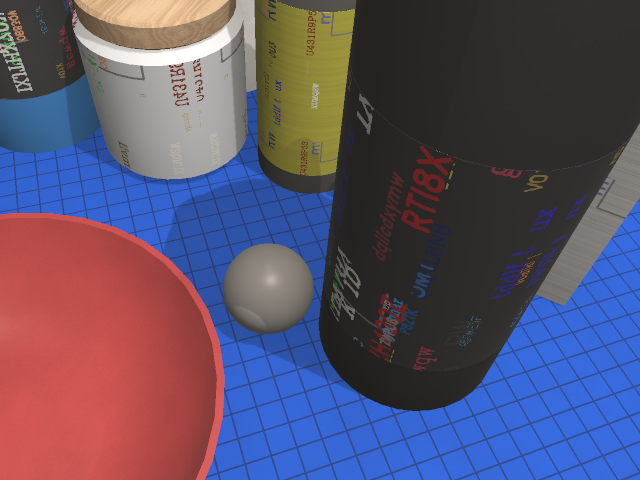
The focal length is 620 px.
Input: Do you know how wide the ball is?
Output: ~4.0 cm.
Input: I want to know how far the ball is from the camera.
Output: ~27.0 cm.
